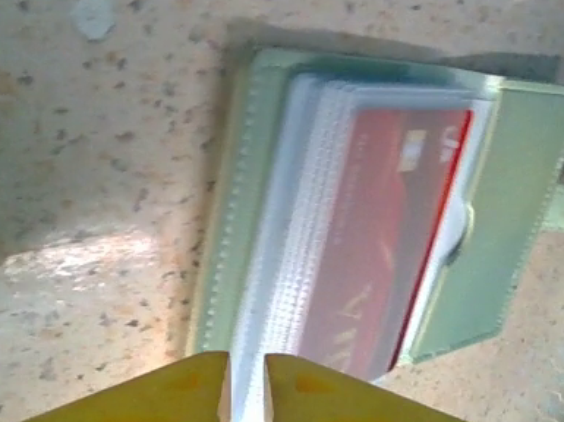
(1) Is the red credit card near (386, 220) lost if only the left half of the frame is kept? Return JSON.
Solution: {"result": "yes"}
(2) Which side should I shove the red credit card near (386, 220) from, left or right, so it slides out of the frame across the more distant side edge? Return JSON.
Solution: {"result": "right"}
